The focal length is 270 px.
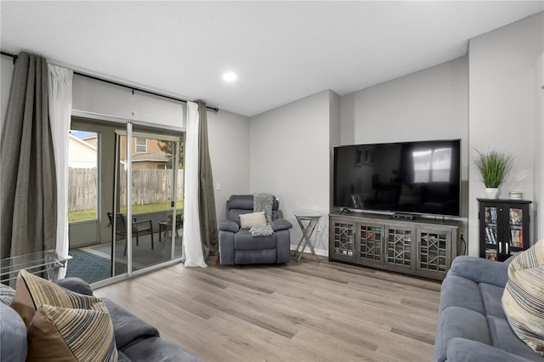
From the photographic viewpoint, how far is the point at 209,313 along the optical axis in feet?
8.55

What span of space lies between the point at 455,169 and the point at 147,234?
427 cm

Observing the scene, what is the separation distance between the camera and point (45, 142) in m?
2.61

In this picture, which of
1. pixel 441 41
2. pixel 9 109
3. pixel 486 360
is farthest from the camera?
pixel 441 41

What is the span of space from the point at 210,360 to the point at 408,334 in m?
1.63

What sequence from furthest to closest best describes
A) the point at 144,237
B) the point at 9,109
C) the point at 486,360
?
the point at 144,237
the point at 9,109
the point at 486,360

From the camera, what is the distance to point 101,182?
3.40 m

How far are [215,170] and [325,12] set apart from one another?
298cm

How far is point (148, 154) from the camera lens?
3816 millimetres

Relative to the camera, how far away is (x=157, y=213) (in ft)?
13.1

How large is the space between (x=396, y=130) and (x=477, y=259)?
2502mm

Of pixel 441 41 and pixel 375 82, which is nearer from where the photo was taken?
pixel 441 41

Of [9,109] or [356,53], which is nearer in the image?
[9,109]

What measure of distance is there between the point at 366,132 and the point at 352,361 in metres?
3.46

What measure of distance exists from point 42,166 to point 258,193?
306cm

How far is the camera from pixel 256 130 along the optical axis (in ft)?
17.5

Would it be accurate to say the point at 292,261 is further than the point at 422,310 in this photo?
Yes

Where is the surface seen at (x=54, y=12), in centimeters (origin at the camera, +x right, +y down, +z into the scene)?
(-169, -131, 206)

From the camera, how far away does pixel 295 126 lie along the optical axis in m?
4.78

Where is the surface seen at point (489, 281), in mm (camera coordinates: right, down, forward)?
(1669, 774, 2043)

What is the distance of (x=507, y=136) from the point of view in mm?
2988

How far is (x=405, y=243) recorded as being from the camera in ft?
11.9

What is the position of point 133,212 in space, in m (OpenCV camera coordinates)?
(-1.91, 0.44, 3.65)
